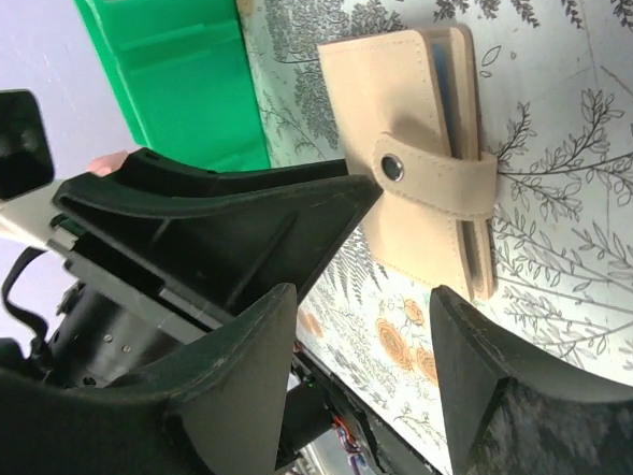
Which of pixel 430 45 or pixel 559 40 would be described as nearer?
pixel 559 40

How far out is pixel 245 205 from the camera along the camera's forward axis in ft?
0.628

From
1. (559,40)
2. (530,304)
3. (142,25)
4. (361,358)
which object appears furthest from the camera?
(361,358)

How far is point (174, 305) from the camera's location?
201 millimetres

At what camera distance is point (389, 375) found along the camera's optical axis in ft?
1.116

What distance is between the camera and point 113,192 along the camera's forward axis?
18.9cm

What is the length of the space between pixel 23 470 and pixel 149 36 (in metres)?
0.277

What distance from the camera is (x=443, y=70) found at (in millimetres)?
148

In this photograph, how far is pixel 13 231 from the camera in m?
0.199

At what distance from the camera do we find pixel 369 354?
359mm

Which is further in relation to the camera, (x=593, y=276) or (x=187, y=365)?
(x=593, y=276)

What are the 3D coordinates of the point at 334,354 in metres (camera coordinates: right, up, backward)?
(0.019, -0.113, -0.452)

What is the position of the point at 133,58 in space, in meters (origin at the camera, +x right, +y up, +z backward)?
(-0.102, 0.101, -0.273)

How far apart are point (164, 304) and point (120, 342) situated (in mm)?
35

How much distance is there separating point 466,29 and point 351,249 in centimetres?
17.7

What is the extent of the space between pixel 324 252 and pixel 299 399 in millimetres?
363

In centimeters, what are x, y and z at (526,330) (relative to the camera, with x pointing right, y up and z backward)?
(8.3, -3.7, -17.5)

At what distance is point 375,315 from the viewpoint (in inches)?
12.27

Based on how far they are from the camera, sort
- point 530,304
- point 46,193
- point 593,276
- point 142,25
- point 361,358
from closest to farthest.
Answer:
point 593,276, point 530,304, point 46,193, point 142,25, point 361,358

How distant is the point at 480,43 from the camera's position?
137 mm

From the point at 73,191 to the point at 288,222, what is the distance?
0.080m

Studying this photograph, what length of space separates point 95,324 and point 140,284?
35 millimetres

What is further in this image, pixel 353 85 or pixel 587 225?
pixel 353 85
